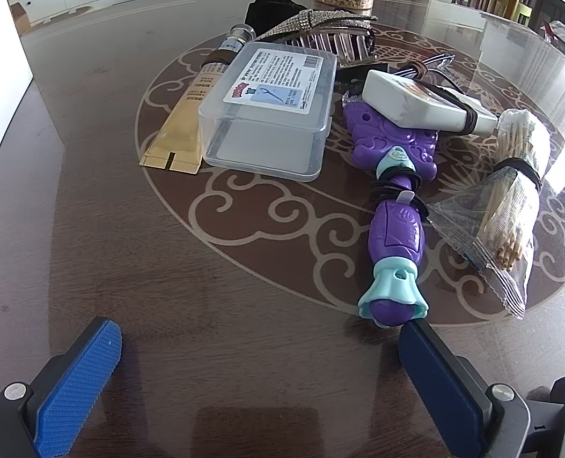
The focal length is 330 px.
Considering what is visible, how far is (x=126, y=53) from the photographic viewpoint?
9.90 inches

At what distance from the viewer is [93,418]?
9.1 cm

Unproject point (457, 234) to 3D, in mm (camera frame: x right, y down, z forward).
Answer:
(86, 3, 146)

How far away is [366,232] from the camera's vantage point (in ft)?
0.48

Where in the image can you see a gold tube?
[191, 107]

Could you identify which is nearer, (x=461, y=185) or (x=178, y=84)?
(x=461, y=185)

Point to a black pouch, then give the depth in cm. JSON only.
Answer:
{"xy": [272, 10], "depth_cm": 21.9}

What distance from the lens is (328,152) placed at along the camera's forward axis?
0.574 feet

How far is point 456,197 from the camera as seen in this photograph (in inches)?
6.32

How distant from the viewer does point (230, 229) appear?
0.14 meters

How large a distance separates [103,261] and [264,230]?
0.07 metres

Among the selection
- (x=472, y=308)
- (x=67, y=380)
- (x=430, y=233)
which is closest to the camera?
(x=67, y=380)

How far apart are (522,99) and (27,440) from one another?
40.9cm

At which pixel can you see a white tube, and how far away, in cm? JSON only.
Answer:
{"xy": [422, 102], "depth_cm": 14.2}

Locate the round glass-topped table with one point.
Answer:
(213,338)

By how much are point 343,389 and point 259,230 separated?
0.244 ft

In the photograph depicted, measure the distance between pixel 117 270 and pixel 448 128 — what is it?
0.17m

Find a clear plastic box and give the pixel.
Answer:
[272, 110]

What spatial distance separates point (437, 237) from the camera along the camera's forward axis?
0.15 m

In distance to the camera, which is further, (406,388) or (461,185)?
(461,185)

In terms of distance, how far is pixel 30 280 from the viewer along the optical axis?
0.390ft

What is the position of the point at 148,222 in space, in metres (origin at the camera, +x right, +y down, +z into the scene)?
(-0.061, -0.003, 0.142)
